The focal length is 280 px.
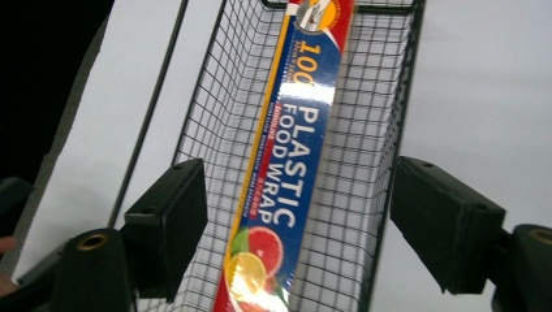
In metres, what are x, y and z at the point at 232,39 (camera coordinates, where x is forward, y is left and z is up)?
(0.303, 0.046, 0.125)

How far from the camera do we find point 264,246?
0.187 meters

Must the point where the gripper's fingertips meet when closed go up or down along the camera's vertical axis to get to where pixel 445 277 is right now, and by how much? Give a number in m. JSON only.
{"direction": "down", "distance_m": 0.024}

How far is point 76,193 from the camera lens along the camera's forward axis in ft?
1.029

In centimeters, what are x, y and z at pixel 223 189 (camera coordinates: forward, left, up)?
(27.0, 5.0, -3.2)

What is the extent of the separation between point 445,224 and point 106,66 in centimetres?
39.1

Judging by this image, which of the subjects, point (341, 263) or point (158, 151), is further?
point (158, 151)

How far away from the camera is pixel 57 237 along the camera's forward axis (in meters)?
0.307

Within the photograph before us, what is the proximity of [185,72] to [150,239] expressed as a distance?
0.915 ft

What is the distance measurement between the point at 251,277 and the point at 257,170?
7.1cm

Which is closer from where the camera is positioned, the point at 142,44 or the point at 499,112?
the point at 499,112

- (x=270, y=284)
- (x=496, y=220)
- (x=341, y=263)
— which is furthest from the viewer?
(x=341, y=263)

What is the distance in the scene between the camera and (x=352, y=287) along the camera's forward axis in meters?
0.223

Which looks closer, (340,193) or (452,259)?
(452,259)

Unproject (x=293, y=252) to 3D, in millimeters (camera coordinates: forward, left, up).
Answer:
(182, -12, -63)

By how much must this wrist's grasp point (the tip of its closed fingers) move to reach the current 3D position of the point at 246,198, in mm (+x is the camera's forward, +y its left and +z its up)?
(85, 29, -23)

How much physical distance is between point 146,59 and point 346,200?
0.901 ft

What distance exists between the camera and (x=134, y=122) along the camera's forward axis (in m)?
0.314

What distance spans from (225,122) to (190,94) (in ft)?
0.182

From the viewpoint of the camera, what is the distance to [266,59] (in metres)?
0.288

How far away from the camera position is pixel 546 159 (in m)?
0.207

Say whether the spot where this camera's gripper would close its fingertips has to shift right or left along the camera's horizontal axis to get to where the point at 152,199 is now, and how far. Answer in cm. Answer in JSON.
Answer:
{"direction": "left", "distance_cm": 4.0}

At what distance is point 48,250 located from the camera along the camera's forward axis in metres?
0.305

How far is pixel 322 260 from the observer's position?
0.765 ft

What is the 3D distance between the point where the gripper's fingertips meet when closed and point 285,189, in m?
0.081

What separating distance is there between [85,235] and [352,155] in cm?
21.2

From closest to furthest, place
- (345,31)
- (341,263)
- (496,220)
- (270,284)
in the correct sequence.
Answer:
1. (496,220)
2. (270,284)
3. (345,31)
4. (341,263)
